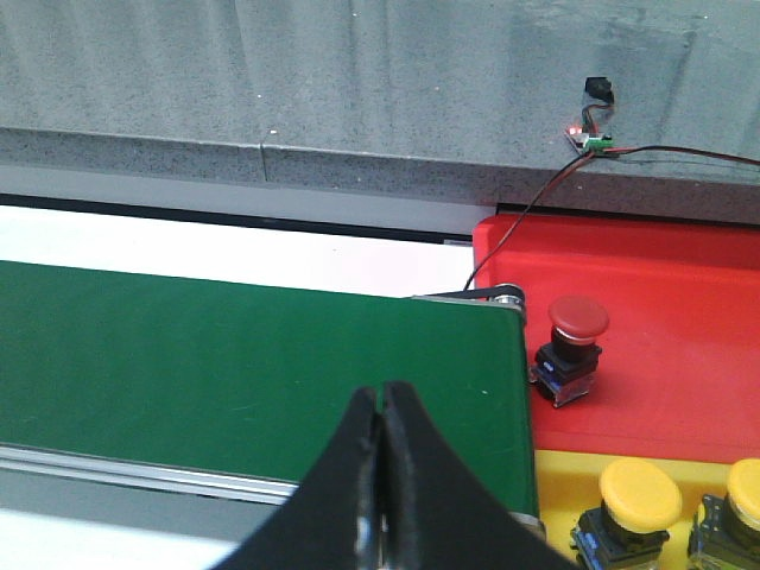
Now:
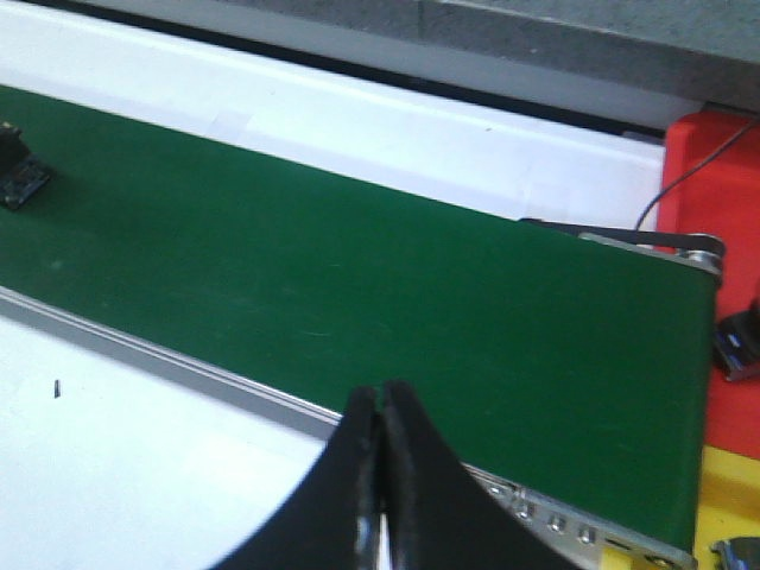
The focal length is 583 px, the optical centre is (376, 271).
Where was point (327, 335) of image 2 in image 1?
[196, 404]
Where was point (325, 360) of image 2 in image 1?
[196, 425]
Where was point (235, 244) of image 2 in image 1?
[101, 343]
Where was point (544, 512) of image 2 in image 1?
hidden
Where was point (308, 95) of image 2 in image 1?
[171, 239]
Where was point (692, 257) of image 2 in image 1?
[500, 300]
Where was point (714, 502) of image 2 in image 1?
[567, 506]
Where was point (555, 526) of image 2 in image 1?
hidden
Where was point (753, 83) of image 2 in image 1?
[522, 184]
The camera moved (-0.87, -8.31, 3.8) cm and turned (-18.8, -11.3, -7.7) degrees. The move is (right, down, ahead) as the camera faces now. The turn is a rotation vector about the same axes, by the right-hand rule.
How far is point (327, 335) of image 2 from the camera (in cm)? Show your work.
Match in image 1: (196, 404)
Lens distortion: small
With the camera's turn undone = (196, 404) rotated by (18.8, 11.3, 7.7) degrees = (316, 192)
Shift in y = 192 - 335 = -143 px
Pixels from centre = 192 - 271 = -79 px
Depth = (focal length * move down - pixels from centre * move ahead) / shift = (583 * (-8.31) - (-79) * 3.8) / (-143) = (-4844.73 - (-300.2)) / (-143) = -4544.53 / (-143) = 31.8 cm
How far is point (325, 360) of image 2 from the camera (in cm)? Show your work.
Match in image 1: (196, 425)
Lens distortion: small
With the camera's turn undone = (196, 425) rotated by (18.8, 11.3, 7.7) degrees = (315, 212)
Shift in y = 212 - 360 = -148 px
Pixels from centre = 212 - 271 = -59 px
Depth = (focal length * move down - pixels from centre * move ahead) / shift = (583 * (-8.31) - (-59) * 3.8) / (-148) = (-4844.73 - (-224.2)) / (-148) = -4620.53 / (-148) = 31.2 cm
